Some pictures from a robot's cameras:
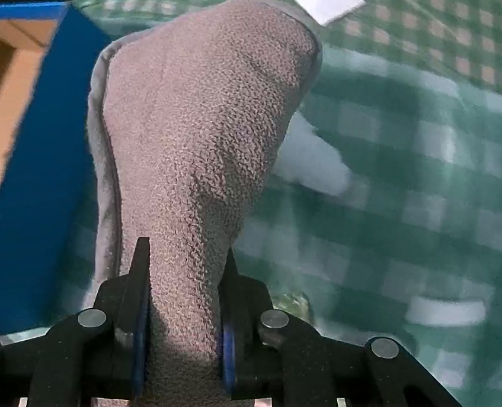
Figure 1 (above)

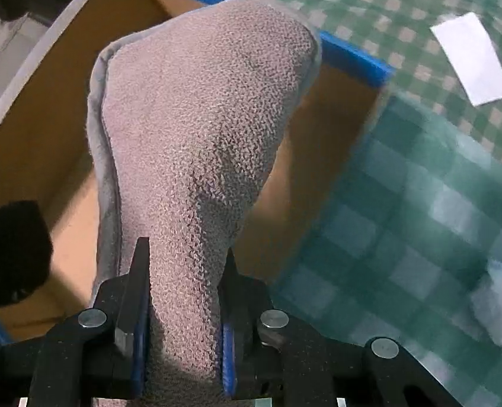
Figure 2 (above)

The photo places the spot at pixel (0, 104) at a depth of 368 mm.
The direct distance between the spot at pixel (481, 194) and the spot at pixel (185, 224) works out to 280 mm.
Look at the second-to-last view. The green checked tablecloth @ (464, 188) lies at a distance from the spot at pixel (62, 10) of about 375 mm.
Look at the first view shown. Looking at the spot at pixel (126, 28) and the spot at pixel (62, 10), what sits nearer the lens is the spot at pixel (62, 10).
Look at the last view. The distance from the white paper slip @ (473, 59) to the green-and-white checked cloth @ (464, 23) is 83 mm.
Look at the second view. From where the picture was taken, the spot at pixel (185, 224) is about 100 mm away.
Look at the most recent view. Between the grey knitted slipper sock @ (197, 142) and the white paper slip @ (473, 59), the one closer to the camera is the grey knitted slipper sock.
